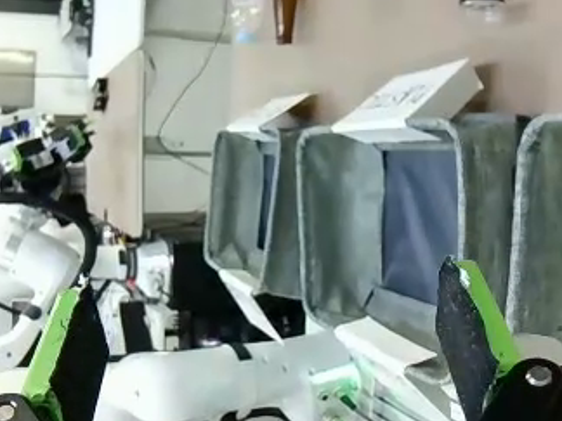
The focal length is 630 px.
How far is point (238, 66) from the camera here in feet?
3.738

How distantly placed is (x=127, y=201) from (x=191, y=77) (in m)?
0.775

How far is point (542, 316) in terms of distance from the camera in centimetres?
43.5

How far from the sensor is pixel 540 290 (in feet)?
1.412

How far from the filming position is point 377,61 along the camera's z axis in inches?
29.07

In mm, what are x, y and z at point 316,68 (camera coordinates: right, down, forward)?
(51, -199, 875)

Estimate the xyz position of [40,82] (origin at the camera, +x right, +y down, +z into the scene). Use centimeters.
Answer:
(-224.9, -117.6, 554.2)

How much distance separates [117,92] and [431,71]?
194.1 cm

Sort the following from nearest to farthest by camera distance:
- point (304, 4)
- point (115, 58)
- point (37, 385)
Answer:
point (37, 385) → point (304, 4) → point (115, 58)

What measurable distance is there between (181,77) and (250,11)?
67.20 inches

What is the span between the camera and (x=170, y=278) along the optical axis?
6.487ft

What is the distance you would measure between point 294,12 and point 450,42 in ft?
1.146

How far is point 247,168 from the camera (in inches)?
41.27

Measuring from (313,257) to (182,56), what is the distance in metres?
2.146

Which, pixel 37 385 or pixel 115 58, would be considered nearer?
pixel 37 385

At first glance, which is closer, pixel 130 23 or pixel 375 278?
pixel 375 278

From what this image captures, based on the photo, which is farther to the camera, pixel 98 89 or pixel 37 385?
pixel 98 89

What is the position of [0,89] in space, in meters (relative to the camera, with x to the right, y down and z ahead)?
(-2.588, -1.086, 5.374)

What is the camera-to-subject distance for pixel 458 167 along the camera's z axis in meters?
0.466

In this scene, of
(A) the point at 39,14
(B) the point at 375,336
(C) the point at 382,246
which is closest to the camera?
(B) the point at 375,336

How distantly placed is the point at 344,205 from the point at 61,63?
5.522m

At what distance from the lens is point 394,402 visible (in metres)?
0.933

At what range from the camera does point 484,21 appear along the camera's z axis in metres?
0.565
